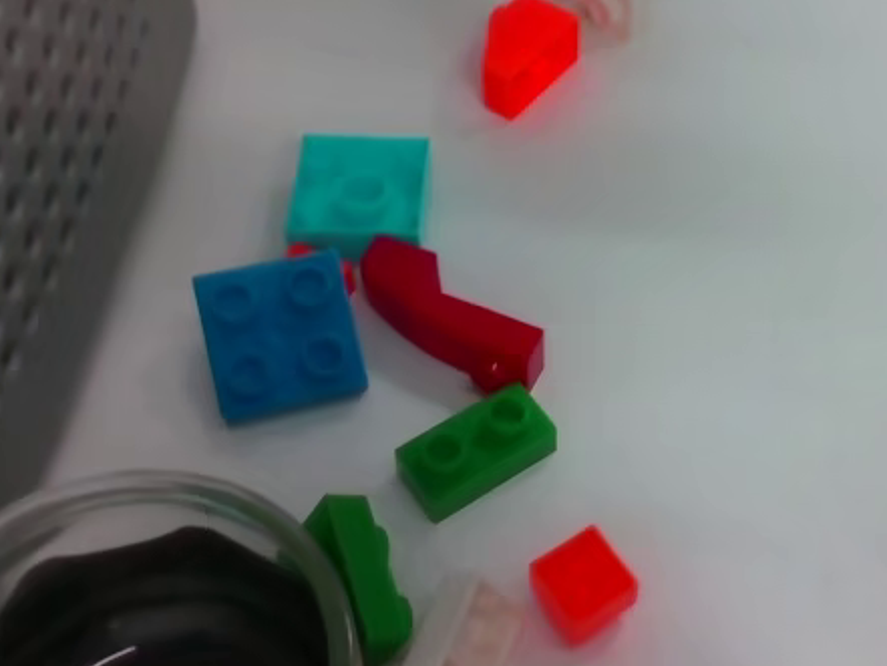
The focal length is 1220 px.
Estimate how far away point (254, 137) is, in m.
0.316
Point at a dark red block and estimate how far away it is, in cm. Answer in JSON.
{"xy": [489, 345], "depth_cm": 26.3}
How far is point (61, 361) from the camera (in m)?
0.251
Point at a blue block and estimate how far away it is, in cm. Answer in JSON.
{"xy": [284, 353], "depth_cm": 25.9}
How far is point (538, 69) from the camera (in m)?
0.324
